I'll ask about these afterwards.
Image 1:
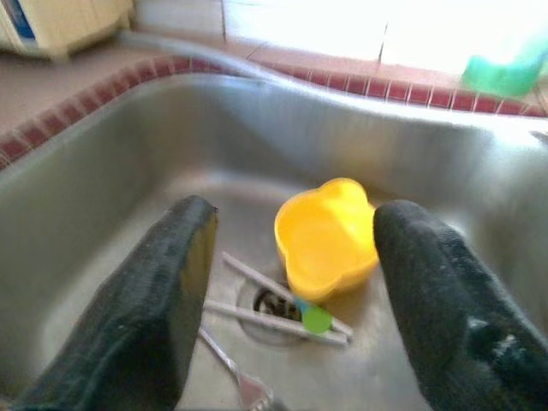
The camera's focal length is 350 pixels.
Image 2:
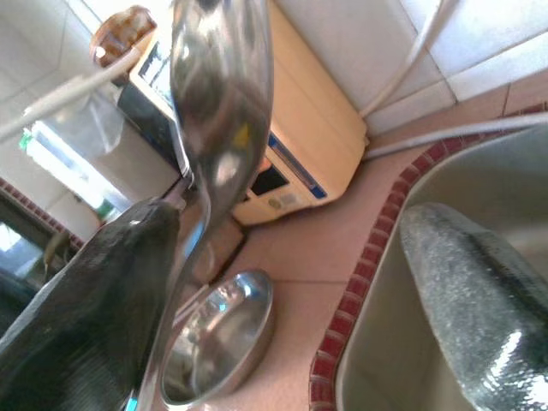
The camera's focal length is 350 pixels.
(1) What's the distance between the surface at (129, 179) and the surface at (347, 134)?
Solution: approx 31.9 cm
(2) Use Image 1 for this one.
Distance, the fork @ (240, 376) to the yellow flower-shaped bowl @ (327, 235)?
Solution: It comes to 14.4 cm.
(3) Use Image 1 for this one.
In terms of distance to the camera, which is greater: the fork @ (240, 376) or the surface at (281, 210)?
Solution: The more distant is the surface at (281, 210).
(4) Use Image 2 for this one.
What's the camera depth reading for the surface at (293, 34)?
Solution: I'd say 43.0 cm.
